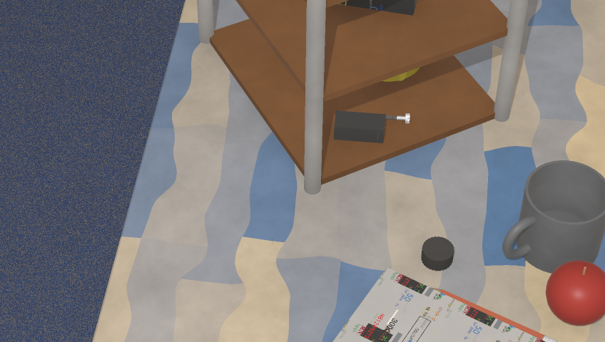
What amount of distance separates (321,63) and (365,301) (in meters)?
0.247

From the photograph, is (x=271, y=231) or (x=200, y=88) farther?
(x=200, y=88)

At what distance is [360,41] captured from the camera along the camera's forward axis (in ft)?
5.134

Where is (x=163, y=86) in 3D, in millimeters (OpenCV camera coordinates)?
(-168, -102, 1716)

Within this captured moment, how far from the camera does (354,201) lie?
1.594 meters

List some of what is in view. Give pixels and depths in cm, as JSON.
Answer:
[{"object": "cap", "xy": [437, 254], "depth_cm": 152.1}]

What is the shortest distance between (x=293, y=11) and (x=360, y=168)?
0.636 feet

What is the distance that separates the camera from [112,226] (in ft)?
8.145

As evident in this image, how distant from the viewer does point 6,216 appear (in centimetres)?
249.7

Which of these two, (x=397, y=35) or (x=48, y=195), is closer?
(x=397, y=35)

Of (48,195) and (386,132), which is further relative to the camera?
(48,195)

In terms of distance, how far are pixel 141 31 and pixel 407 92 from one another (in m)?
1.225

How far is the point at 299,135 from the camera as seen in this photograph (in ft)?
5.413

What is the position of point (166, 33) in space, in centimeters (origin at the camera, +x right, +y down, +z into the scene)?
(-26.9, -27.1, 282.4)

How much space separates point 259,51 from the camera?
5.727 feet

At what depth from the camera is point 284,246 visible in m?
1.548

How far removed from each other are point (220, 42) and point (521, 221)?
0.477 metres

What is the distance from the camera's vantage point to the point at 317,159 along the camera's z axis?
1.559m
